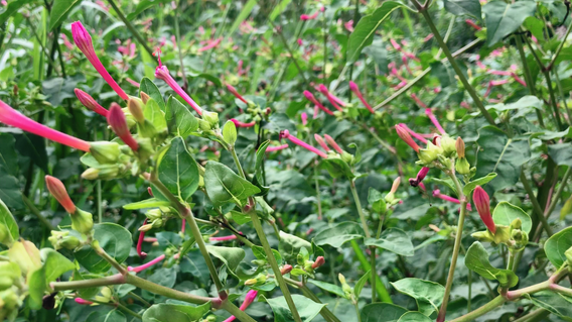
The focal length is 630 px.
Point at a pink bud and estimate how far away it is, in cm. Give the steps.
Location: (92, 56)
Edge pixels: (72, 23), (124, 99)
Size in the image = √((124 − 72)² + (99 − 23)²) = 92 px
Real size ≈ 3.3 cm
Depth = focal length × real size ÷ size in the image = 630 × 3.3 ÷ 92 = 22.6 cm
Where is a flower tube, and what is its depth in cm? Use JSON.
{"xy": [15, 117], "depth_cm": 19.7}
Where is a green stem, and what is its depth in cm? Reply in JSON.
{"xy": [456, 249], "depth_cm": 25.2}
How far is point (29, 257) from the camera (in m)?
0.200
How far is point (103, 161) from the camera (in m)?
0.196
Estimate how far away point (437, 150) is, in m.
0.261
